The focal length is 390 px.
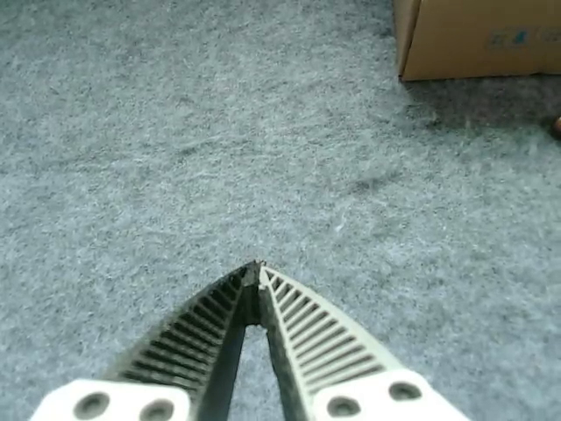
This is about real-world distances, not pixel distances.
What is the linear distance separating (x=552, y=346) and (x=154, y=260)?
0.561 ft

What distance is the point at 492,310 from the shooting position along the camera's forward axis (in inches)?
6.27

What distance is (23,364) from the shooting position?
0.179m

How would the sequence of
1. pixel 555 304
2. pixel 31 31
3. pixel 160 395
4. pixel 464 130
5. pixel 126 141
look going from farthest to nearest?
pixel 31 31 → pixel 126 141 → pixel 464 130 → pixel 555 304 → pixel 160 395

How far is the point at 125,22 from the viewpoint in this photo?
25.0 centimetres

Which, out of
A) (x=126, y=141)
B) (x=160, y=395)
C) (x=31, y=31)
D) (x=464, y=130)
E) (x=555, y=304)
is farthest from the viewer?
(x=31, y=31)

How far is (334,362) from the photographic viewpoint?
0.087 m

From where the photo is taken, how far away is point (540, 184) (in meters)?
0.175

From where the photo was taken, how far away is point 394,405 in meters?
0.072

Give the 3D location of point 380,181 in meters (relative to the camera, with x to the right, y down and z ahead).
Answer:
(0.047, -0.013, 0.186)

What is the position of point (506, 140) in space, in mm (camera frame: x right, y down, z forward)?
(105, -32, 185)

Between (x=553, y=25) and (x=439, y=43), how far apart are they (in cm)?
4.5

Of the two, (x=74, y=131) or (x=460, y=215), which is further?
(x=74, y=131)

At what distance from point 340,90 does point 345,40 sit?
1.31 inches

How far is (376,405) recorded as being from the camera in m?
0.072

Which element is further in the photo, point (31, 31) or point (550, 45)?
point (31, 31)

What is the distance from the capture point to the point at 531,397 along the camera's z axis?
14.6cm

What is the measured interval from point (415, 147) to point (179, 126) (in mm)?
123

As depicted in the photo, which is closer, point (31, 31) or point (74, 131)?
point (74, 131)

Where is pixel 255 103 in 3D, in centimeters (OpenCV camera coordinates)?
(-1.3, -5.7, 21.3)

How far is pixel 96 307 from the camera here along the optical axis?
0.184 meters

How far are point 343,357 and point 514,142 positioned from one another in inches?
5.86

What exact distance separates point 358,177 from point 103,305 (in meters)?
0.133
